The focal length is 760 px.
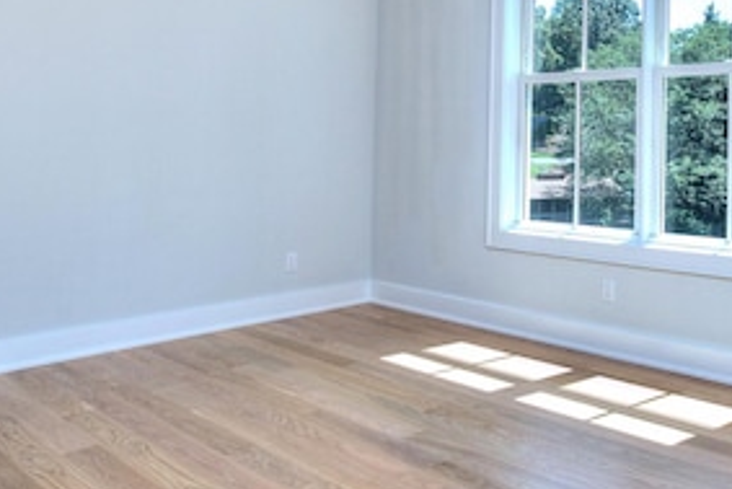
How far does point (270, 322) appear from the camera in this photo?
4.93m

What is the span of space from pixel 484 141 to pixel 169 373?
2101 millimetres

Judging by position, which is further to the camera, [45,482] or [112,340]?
[112,340]

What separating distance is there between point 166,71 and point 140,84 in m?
0.16

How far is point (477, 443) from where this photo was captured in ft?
9.39

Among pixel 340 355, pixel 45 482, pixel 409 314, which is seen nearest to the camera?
pixel 45 482

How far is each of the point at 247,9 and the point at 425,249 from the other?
1.82 meters

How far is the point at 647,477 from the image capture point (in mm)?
2456

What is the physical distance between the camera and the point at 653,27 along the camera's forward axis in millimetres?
3582

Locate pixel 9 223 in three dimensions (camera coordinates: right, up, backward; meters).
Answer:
(-1.64, 0.12, -4.16)

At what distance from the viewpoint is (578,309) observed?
4025mm

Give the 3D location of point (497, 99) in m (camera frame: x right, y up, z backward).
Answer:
(0.80, 0.87, -4.44)

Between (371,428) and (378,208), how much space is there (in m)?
2.46

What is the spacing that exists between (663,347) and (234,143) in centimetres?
276

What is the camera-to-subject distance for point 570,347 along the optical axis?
402 centimetres

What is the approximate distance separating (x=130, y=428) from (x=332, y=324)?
169 cm

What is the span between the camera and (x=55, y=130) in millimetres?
4231

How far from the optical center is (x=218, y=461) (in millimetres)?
2874

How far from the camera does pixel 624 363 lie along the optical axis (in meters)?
3.71

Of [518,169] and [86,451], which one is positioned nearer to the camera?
[86,451]

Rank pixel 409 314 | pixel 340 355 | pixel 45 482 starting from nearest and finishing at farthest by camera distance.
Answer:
pixel 45 482 → pixel 340 355 → pixel 409 314

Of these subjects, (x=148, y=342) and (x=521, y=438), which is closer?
(x=521, y=438)

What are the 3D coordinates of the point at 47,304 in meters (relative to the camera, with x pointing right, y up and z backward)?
(-1.51, -0.27, -4.30)
